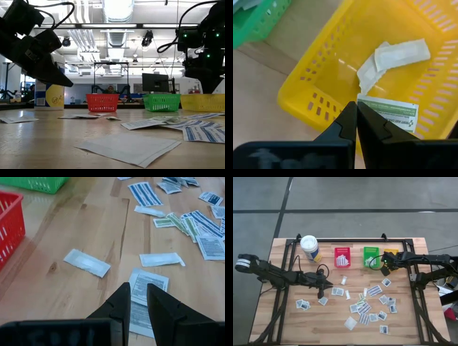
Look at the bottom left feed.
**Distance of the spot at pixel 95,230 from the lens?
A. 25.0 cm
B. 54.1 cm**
A

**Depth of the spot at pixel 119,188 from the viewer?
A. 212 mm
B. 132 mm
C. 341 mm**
C

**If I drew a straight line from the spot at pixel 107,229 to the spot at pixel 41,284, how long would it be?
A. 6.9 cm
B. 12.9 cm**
B

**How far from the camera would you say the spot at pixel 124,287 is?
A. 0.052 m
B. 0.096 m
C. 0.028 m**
B

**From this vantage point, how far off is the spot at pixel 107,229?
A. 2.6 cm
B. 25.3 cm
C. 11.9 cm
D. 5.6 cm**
B

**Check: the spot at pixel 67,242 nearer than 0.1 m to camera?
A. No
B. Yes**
A

